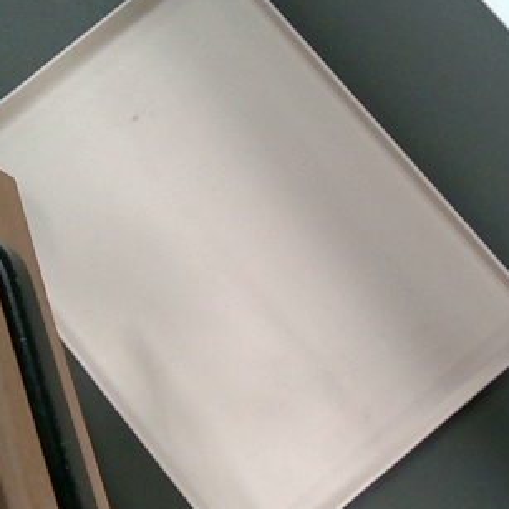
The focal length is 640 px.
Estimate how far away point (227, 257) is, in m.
0.469
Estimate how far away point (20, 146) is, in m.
0.481
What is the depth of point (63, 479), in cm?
20.2
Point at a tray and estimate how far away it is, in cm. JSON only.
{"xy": [271, 292], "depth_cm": 46.6}
